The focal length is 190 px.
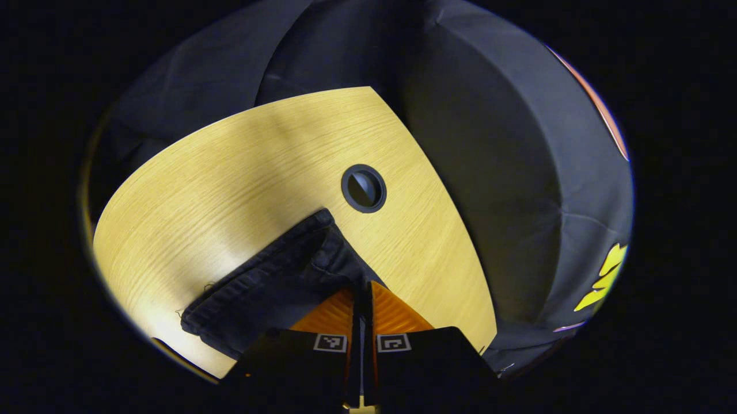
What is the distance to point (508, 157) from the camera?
0.196 metres

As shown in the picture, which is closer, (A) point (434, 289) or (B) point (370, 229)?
(B) point (370, 229)

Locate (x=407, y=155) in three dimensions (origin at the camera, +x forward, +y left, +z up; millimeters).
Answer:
(250, -58, 91)

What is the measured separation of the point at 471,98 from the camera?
0.177 metres

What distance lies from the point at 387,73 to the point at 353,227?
29.2 cm

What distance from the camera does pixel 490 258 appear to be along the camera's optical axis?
1.057ft

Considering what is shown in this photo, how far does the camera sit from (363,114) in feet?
0.714

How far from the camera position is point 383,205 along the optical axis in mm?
202

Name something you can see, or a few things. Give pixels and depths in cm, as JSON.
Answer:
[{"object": "wooden table", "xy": [230, 166], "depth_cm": 11.7}, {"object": "dark jeans", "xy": [270, 284], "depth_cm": 11.8}]

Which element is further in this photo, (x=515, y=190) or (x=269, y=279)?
(x=515, y=190)

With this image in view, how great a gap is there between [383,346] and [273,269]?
104mm

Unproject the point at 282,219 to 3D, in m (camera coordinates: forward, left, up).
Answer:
(0.139, 0.069, -0.008)

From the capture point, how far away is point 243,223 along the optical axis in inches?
4.70

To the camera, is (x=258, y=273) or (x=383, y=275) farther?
(x=383, y=275)

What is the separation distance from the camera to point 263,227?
0.422 feet

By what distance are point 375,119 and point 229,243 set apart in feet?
0.792

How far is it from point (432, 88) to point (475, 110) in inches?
2.93

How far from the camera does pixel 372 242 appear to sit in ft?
0.613
